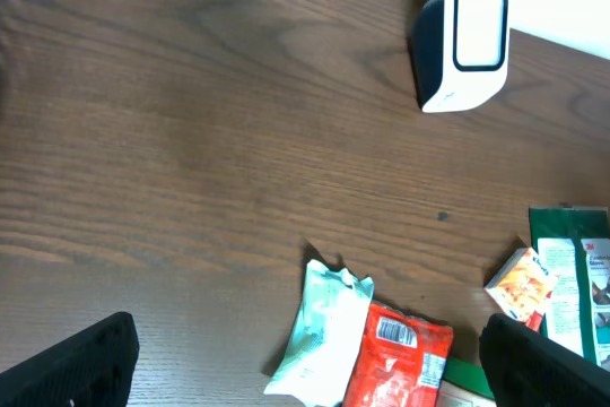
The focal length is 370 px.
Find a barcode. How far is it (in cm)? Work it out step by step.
Position in the image: (397, 332)
Endpoints: (377, 326), (414, 337)
Apparent size = √((414 - 377)² + (337 - 326)²) = 39 px
Actual size ≈ 4.0 cm
Distance from the camera = focal length · actual size / apparent size = 370 · 4.0 / 39 = 37.9 cm
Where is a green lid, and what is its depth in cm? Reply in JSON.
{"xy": [464, 374], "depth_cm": 38.0}
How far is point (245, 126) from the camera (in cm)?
37.3
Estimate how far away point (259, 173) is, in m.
0.371
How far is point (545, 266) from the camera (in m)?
0.431
